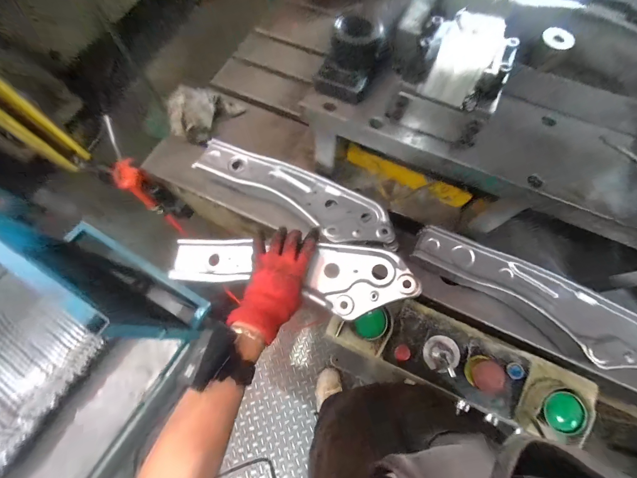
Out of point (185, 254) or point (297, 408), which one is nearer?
point (185, 254)

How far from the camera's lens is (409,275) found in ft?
1.358

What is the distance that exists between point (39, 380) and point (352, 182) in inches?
41.79

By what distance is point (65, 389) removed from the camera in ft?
2.692

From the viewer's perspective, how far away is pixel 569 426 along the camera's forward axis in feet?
1.697

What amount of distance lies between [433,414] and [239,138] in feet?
2.857

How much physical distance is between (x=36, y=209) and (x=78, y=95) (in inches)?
35.90

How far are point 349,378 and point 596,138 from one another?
112.4 cm

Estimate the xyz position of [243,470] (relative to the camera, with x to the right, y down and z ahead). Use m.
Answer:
(-0.295, 0.905, 1.079)

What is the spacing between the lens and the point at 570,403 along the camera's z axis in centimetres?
53.6

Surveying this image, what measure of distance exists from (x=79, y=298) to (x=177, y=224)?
328 millimetres

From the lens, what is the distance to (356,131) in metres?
0.438

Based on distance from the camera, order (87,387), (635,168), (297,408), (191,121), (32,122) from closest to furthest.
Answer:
(635,168)
(32,122)
(191,121)
(87,387)
(297,408)

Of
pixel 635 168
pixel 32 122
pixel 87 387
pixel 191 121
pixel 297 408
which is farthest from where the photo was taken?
pixel 297 408

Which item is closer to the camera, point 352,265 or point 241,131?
point 352,265

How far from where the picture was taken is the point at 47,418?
2.634 feet

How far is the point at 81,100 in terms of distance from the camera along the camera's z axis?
2117 millimetres

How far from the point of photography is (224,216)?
688mm

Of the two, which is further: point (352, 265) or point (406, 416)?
point (406, 416)

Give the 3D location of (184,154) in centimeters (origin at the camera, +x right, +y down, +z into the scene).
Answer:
(-31.7, -20.1, 65.1)

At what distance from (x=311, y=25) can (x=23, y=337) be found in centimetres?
130.2

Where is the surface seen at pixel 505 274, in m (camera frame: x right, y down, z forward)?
(0.355, 0.068, 0.525)

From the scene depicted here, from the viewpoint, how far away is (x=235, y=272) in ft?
1.619
